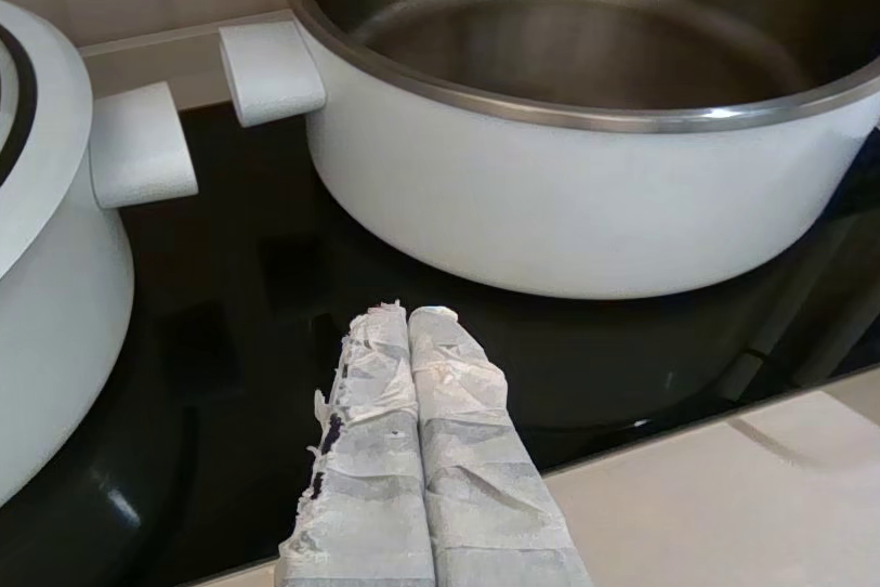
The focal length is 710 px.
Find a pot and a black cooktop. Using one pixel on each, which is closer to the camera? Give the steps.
Pot: at (575, 214), depth ≈ 32.4 cm
Black cooktop: at (218, 331), depth ≈ 36.8 cm
Depths: 32.4 < 36.8
Closer to the camera: pot
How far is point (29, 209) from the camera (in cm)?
25.5
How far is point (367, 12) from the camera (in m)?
0.465
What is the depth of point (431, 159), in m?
0.330
